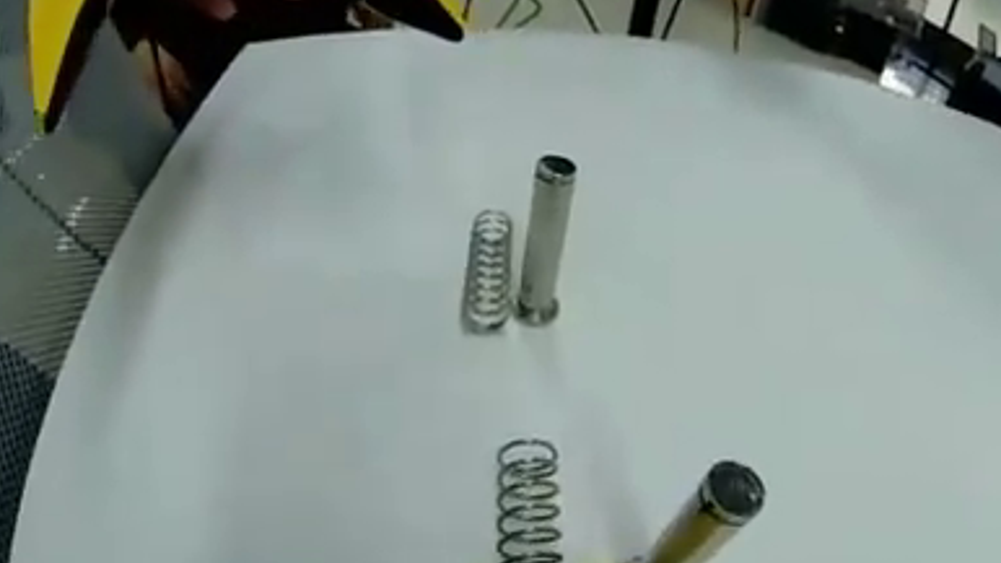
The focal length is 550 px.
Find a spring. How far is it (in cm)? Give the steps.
Location: (530, 512)
Opposite edges: (497, 544), (562, 542)
Apparent span = sqrt((562 - 497)^2 + (544 - 542)^2) = 65 px
Real span: about 1.7 cm
Depth = focal length * real span / apparent span = 550 * 1.7 / 65 = 14.4 cm
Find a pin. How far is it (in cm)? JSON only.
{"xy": [701, 517], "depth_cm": 8.9}
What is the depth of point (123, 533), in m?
0.118
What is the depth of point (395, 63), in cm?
35.8
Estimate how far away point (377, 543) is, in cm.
12.9
